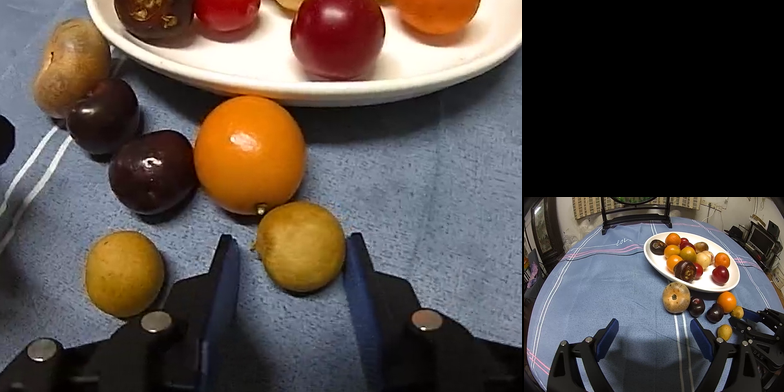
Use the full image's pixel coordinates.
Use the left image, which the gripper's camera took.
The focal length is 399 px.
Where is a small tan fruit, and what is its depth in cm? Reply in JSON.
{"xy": [301, 246], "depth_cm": 10.9}
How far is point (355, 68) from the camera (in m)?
0.149
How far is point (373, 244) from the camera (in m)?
0.130
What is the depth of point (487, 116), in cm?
16.3
